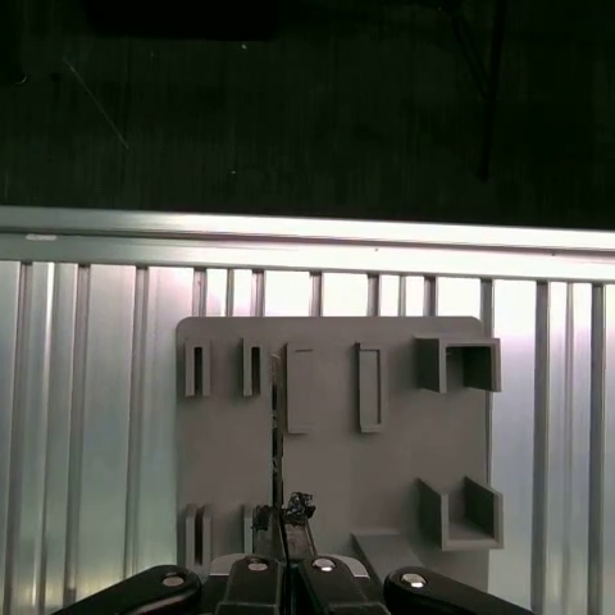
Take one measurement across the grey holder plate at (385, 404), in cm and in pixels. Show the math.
Physical size ≈ 20.7 cm
Edge pixels: (178, 452), (487, 452)
Size in pixels = 487 − 178 = 309 px
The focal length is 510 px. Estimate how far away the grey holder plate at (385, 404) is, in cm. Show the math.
Distance from the camera = focal length × physical size ÷ size in pixels = 510 × 20.7 ÷ 309 = 34.2 cm
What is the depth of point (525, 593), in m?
0.342
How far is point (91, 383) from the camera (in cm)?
34.0
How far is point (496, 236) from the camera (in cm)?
35.1
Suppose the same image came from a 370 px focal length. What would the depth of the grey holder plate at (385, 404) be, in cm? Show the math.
Distance from the camera = focal length × physical size ÷ size in pixels = 370 × 20.7 ÷ 309 = 24.8 cm
